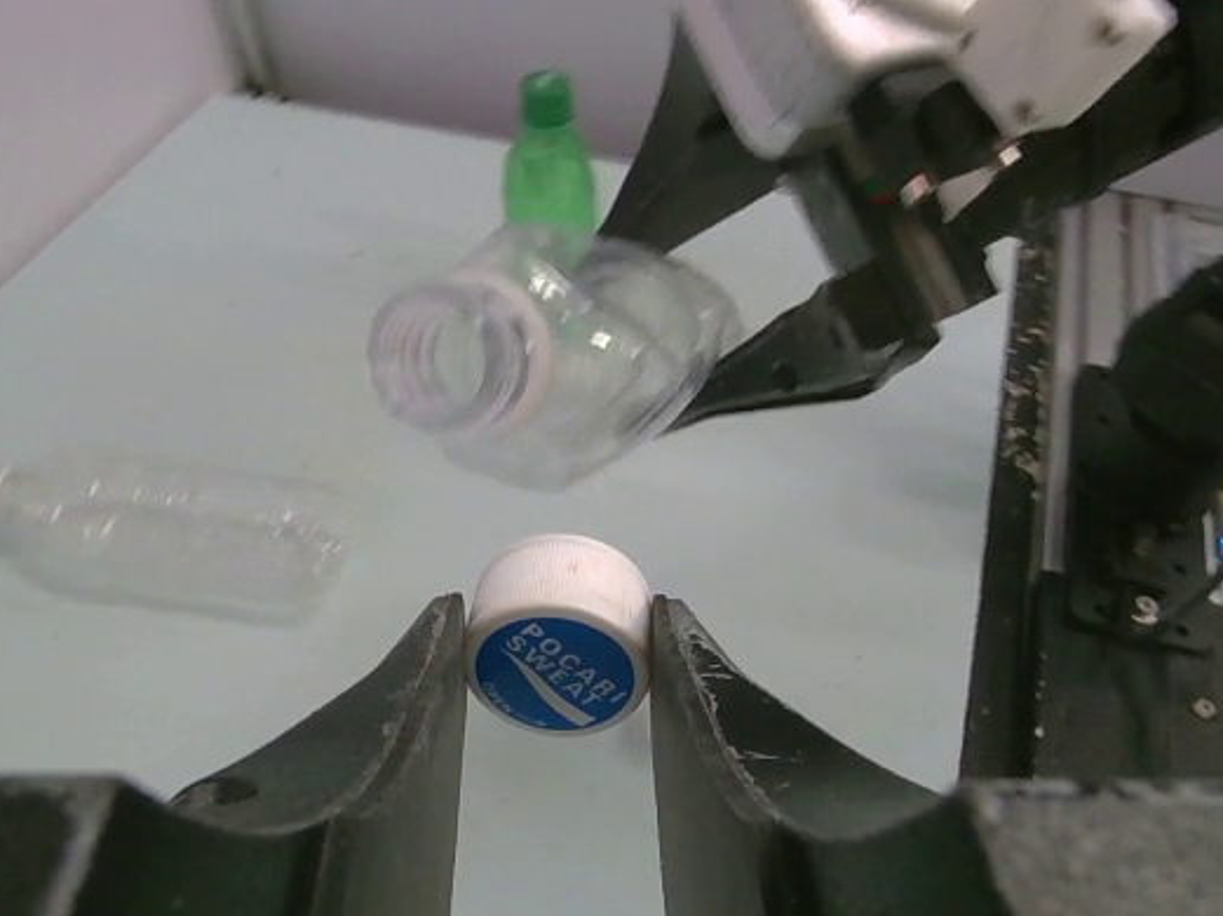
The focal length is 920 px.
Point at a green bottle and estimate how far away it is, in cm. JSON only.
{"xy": [548, 170], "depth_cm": 54.7}
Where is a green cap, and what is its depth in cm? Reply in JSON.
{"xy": [548, 104], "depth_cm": 51.9}
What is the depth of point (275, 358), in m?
0.62
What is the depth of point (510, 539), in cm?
52.3
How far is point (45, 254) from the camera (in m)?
0.69
